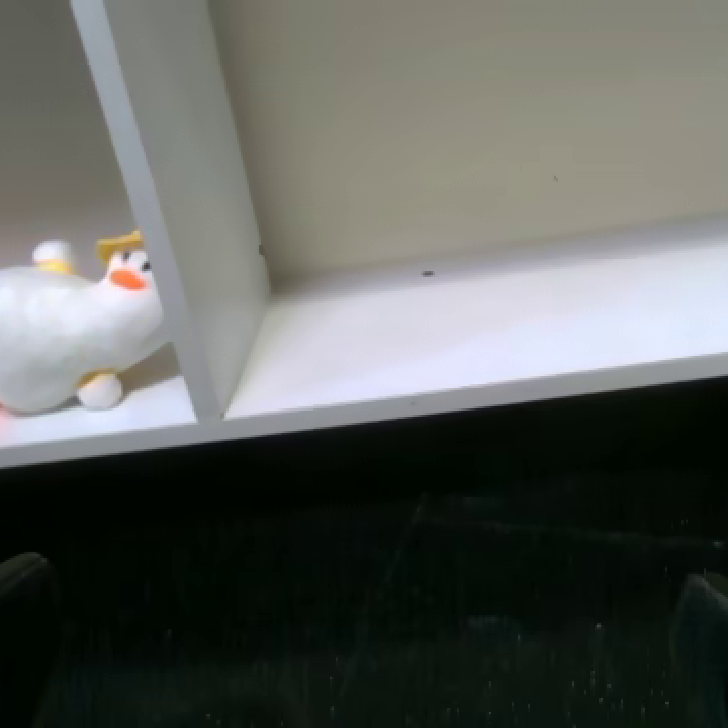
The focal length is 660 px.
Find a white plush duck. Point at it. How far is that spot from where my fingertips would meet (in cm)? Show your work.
Where the fingertips would meet: pixel (376, 574), depth ~ 9.9 cm
White plush duck: pixel (57, 330), depth ~ 32.7 cm
Forward = object depth - fingertip depth = 32.7 - 9.9 = 22.8 cm
Right of the fingertips ~ -15.7 cm
Down from the fingertips ~ -5.0 cm
Total distance = sqrt(forward**2 + right**2 + down**2) = sqrt(22.8**2 + (-15.7)**2 + (-5.0)**2) = 28.1 cm
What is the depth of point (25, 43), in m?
0.388
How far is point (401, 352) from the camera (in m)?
0.356
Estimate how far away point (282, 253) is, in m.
0.483
